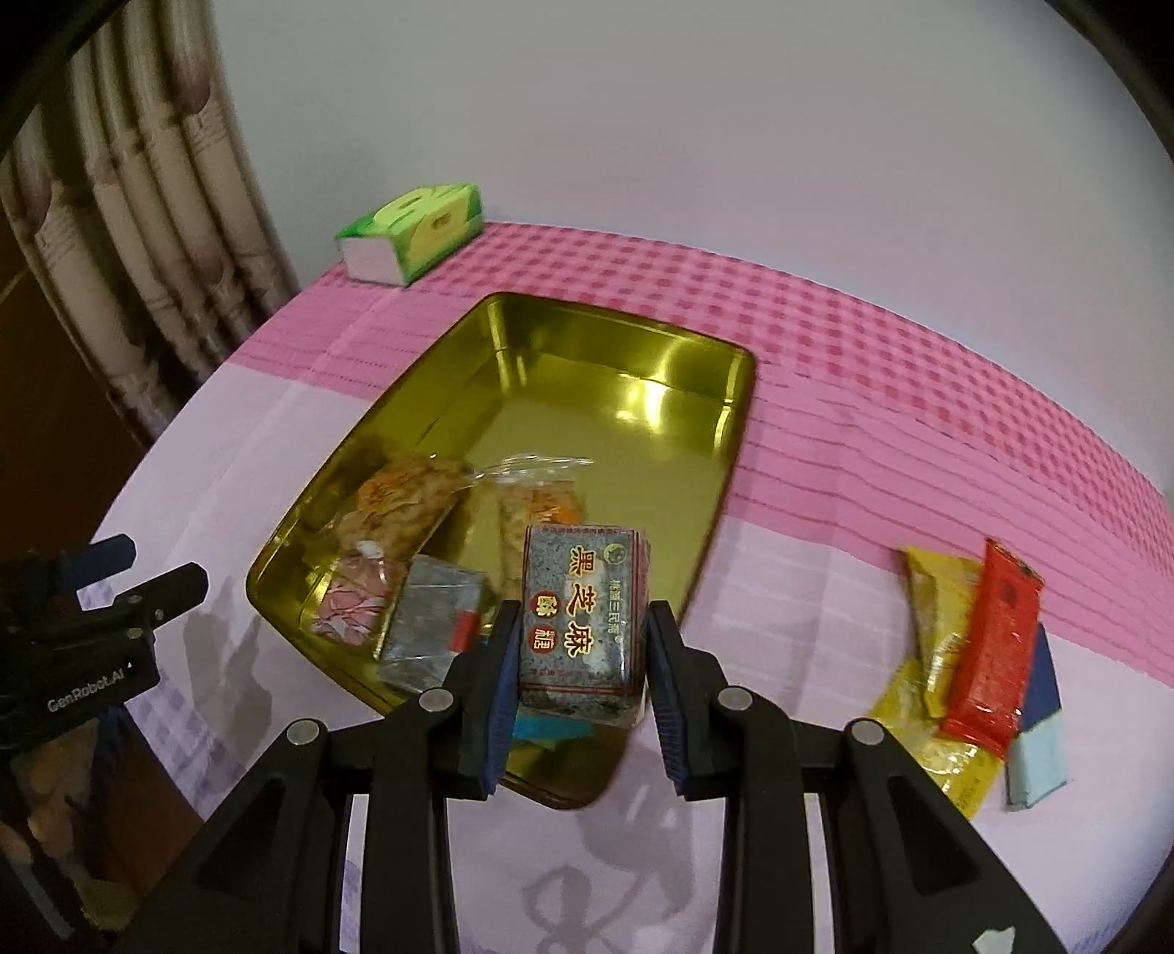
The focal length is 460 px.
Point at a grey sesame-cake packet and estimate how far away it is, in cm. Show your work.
Location: (583, 619)
Endpoints: (522, 624), (644, 629)
Size in pixels = √((644 − 522)² + (629 − 624)²) = 122 px
True size ≈ 2.9 cm
Depth = focal length × true size / size in pixels = 460 × 2.9 / 122 = 10.9 cm
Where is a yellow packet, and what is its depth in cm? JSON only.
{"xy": [935, 661], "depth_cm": 15.2}
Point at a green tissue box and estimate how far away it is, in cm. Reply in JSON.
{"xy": [410, 227], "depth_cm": 34.0}
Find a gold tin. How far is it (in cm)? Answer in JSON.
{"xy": [632, 345], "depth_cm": 26.2}
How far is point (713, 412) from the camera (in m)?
0.263
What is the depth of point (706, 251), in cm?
38.9
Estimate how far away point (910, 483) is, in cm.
23.2
